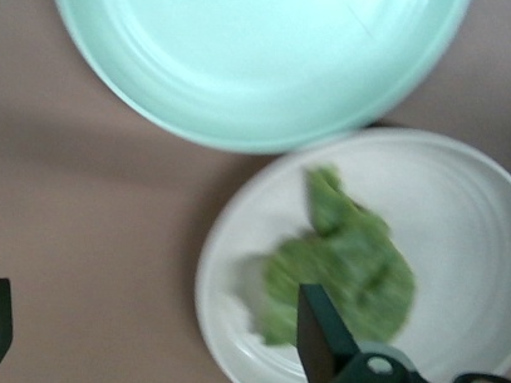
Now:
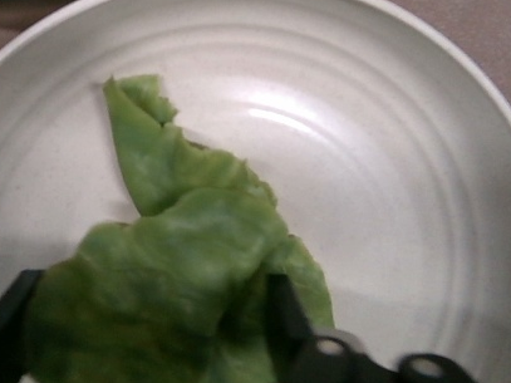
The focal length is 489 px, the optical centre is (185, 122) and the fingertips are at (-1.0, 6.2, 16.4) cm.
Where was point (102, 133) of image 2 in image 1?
[301, 191]
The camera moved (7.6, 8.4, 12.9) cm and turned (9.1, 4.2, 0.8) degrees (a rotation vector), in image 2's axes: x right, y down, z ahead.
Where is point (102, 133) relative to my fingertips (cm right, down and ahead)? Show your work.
Match in image 1: (301, 191)
Lens distortion: small
Without the rotation = (301, 191) rotated by (-9.1, -4.2, -0.8) degrees = (269, 270)
Shift in x = 269 − 102 = 167 px
Pixels from centre = 269 − 185 = 84 px
Depth = (focal length × move right − pixels from centre × move ahead) / shift = (489 × 7.6 − 84 × 12.9) / 167 = (3716.4 − 1083.6) / 167 = 2632.8 / 167 = 15.8 cm
Right of the camera = (x − centre x) × depth / focal length = (102 − 185) × 15.8 / 489 = -2.7 cm
Down from the camera = (y − centre y) × depth / focal length = (133 − 122) × 15.8 / 489 = 0.4 cm
From the fingertips = (right, down, depth) − fingertips = (-2.7, 0.4, 15.8) − (-1.0, 6.2, 16.4) = (-1.7, -5.8, -0.6) cm
Between the fingers? no
